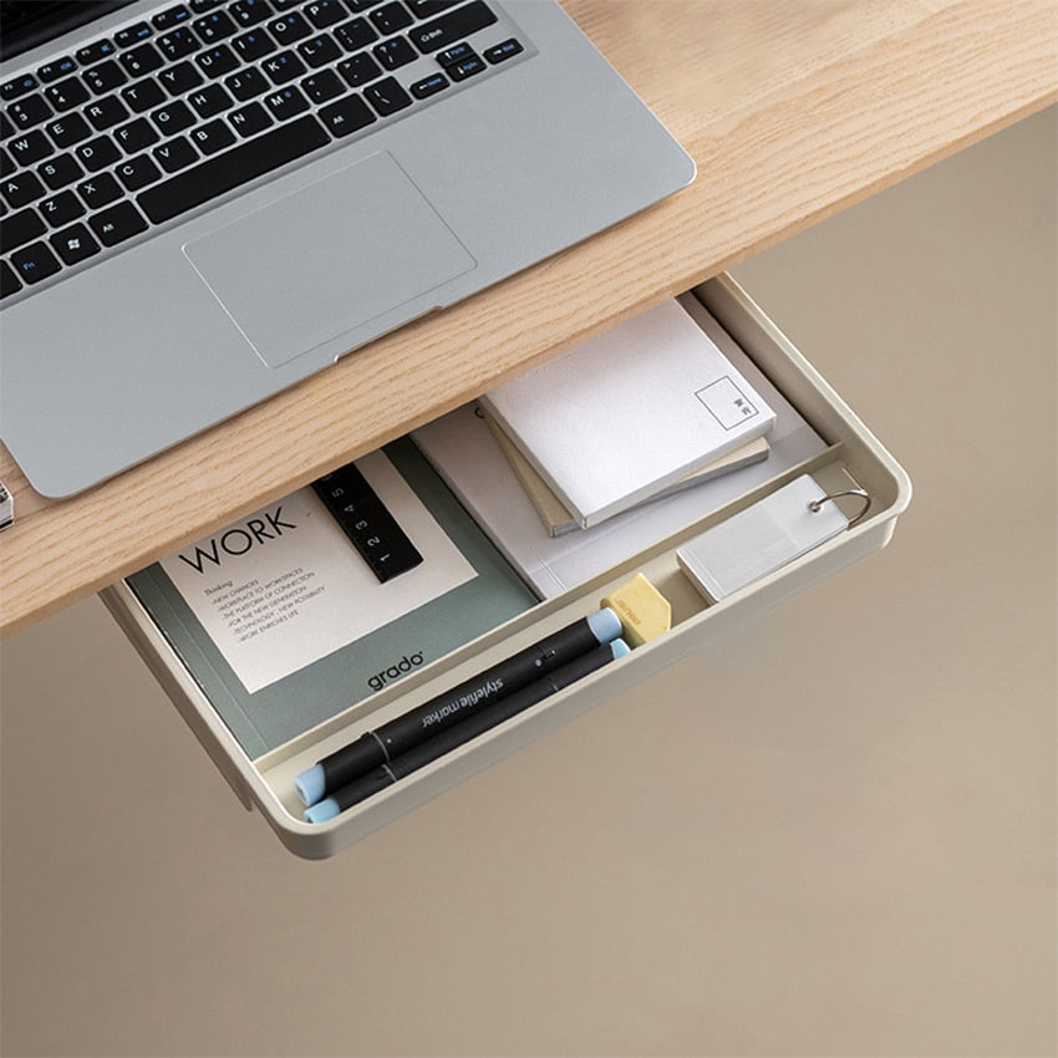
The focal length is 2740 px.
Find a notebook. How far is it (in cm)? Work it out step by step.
Location: (629, 412)
Endpoints: (514, 442), (748, 382)
Span in pixels = sqrt((748 - 514)^2 + (442 - 382)^2) = 242 px
Actual span ≈ 10.3 cm
Depth = focal length * actual span / span in pixels = 2740 * 10.3 / 242 = 116.6 cm
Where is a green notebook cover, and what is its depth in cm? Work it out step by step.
Location: (326, 603)
Endpoints: (177, 651), (494, 550)
Span in pixels = sqrt((494 - 177)^2 + (651 - 550)^2) = 333 px
Actual span ≈ 14.2 cm
Depth = focal length * actual span / span in pixels = 2740 * 14.2 / 333 = 116.8 cm
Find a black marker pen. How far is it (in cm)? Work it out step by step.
Location: (456, 706)
Endpoints: (299, 791), (617, 616)
Span in pixels = sqrt((617 - 299)^2 + (791 - 616)^2) = 363 px
Actual span ≈ 14.8 cm
Depth = focal length * actual span / span in pixels = 2740 * 14.8 / 363 = 111.7 cm
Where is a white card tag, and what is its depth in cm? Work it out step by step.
Location: (761, 538)
Endpoints: (687, 575), (833, 503)
Span in pixels = sqrt((833 - 687)^2 + (575 - 503)^2) = 163 px
Actual span ≈ 6.8 cm
Depth = focal length * actual span / span in pixels = 2740 * 6.8 / 163 = 114.3 cm
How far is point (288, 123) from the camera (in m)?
1.111
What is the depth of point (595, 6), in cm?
115.8
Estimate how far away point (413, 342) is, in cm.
107.9
